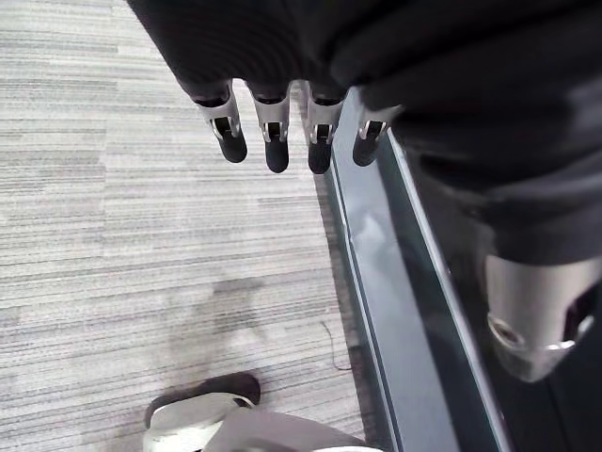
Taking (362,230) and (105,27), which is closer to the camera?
(362,230)

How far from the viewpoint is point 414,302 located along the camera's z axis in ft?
1.61

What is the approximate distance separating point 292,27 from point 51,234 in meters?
0.64

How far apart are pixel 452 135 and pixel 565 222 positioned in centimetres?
3.0

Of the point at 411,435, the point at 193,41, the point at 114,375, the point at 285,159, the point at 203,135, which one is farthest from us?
the point at 203,135

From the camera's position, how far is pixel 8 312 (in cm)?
46.0

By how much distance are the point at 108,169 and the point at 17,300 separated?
10.84 inches

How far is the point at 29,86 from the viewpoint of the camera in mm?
594

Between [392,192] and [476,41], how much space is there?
52.4cm

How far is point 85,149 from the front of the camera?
577 millimetres

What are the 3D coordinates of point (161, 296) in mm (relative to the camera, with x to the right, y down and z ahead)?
(-270, 112, 521)

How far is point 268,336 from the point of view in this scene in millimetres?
540

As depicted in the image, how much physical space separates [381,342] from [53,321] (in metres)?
0.54

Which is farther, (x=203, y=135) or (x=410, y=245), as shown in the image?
(x=203, y=135)

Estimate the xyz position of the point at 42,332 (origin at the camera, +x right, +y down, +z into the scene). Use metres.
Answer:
(-0.435, 0.160, 0.463)

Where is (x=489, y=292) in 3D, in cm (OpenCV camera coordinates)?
(5.3, 1.7, 8.4)

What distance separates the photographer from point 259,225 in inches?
23.93

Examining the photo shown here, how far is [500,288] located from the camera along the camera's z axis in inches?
3.12

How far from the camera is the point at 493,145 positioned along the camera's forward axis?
0.187 ft

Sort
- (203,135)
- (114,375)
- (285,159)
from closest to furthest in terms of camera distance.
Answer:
1. (285,159)
2. (114,375)
3. (203,135)

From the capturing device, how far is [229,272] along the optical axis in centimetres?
56.2

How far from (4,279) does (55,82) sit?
427 mm

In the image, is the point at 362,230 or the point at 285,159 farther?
the point at 362,230
